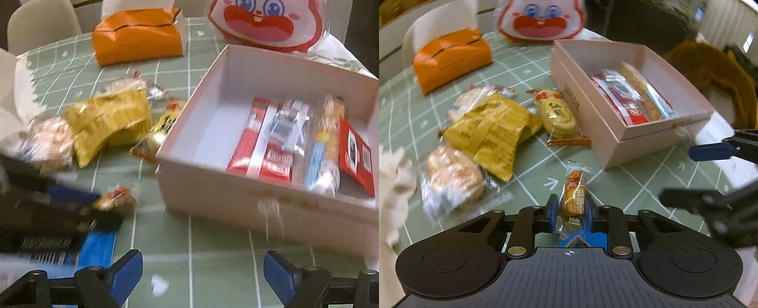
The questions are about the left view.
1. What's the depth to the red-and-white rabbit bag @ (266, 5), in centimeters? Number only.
37.0
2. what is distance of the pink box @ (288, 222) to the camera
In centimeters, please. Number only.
18.1
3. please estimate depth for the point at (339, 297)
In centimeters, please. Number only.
7.1
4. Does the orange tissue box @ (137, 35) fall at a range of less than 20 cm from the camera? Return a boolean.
false
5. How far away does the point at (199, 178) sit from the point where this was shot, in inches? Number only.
7.1
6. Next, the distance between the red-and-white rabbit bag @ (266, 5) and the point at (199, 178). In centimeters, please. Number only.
34.2
